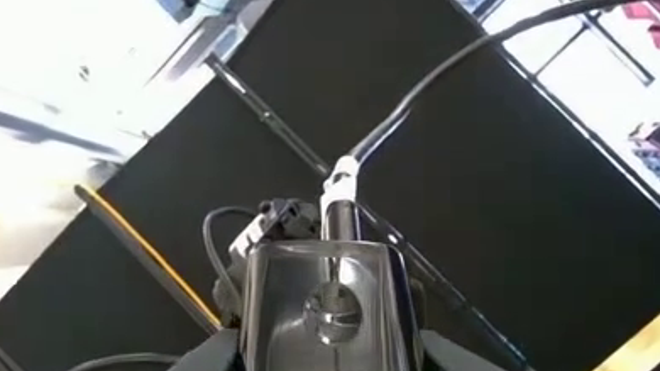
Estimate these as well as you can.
how far is the silvery block at (329, 332) away from the gripper tips
[A] 19 millimeters [B] 9 millimeters
Answer: [A] 19 millimeters
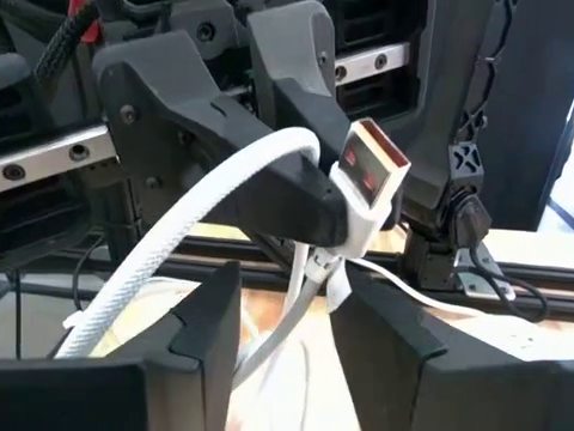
how far is the white USB plug at (368, 171) away from the gripper tips
[A] 48 millimeters [B] 22 millimeters [C] 103 millimeters
Answer: [A] 48 millimeters
